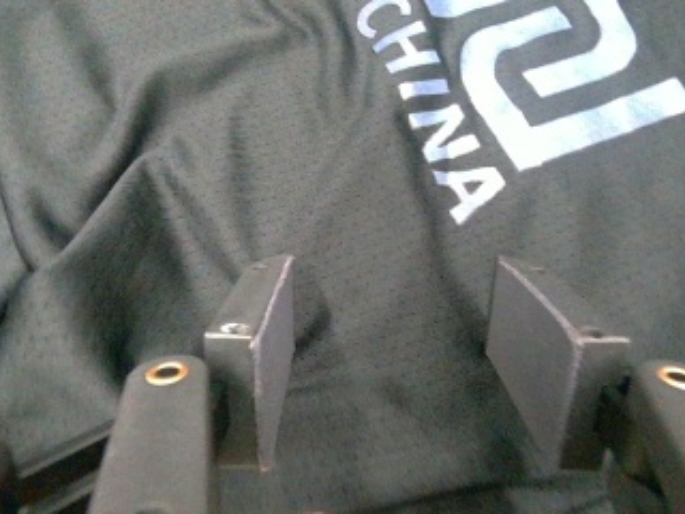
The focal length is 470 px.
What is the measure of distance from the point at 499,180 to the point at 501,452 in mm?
71

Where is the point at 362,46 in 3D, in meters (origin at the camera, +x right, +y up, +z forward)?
(0.006, 0.065, 0.142)

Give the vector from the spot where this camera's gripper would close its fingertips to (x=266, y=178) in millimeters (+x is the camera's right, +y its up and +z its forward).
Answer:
(-30, 28, 16)

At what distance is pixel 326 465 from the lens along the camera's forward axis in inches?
3.45

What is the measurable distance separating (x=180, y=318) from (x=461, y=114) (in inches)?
3.71

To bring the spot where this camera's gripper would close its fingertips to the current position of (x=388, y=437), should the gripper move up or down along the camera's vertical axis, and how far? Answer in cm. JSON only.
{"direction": "down", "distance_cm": 2.8}

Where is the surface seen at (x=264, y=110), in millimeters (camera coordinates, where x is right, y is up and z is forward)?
(-23, 43, 135)

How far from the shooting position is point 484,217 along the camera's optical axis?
11.1cm

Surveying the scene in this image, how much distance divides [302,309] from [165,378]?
0.04m

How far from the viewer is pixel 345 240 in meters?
0.12

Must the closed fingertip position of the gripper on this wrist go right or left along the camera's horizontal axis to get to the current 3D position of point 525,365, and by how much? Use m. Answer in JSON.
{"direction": "right", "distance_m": 0.022}

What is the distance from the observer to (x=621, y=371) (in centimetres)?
6.8

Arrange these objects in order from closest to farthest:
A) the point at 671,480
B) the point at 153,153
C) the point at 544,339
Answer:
the point at 671,480
the point at 544,339
the point at 153,153

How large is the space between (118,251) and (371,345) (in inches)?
2.45

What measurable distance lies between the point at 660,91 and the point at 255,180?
0.12 metres

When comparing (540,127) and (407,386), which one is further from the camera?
(540,127)

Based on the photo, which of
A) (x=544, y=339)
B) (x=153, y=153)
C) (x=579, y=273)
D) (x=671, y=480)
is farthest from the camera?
(x=153, y=153)

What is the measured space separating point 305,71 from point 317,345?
0.09 meters

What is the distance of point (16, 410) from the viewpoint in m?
0.09

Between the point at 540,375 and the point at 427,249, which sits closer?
the point at 540,375

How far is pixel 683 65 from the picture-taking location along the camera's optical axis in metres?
0.14

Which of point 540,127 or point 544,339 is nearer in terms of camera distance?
point 544,339

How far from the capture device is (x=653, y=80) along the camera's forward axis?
137 mm

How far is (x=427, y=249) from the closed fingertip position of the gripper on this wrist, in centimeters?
1.5

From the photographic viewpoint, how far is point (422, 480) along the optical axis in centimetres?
8.6

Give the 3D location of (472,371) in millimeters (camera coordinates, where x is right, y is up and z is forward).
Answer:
(26, -23, 92)

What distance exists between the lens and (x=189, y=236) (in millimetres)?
111
